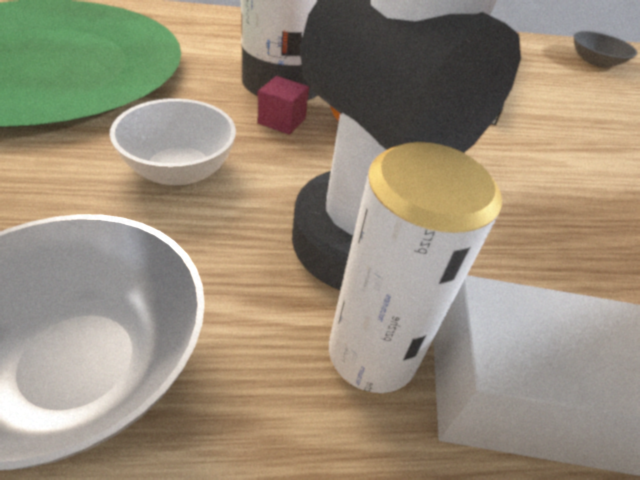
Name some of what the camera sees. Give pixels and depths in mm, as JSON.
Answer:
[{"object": "bowl", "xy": [173, 140], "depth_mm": 389}]

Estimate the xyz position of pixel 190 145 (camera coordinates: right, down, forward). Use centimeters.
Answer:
(-10.9, -8.0, 39.1)

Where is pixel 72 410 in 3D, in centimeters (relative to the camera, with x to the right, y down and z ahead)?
(-12.3, 8.4, 23.0)

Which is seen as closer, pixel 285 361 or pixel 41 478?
pixel 41 478

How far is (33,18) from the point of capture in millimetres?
515

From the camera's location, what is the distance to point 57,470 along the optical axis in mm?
214

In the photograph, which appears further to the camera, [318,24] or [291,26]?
[291,26]

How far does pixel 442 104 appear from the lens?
211 millimetres

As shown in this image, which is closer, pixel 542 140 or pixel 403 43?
pixel 403 43

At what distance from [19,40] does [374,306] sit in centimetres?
50.2

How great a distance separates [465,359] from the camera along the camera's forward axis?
22.4 centimetres

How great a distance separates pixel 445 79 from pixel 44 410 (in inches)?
9.66

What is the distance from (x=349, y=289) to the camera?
218 millimetres

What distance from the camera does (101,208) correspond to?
33.5 cm

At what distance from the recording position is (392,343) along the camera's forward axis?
21.8cm

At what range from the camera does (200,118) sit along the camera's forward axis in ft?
1.268

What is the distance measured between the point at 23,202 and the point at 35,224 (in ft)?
0.302

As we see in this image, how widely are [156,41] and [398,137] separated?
397mm
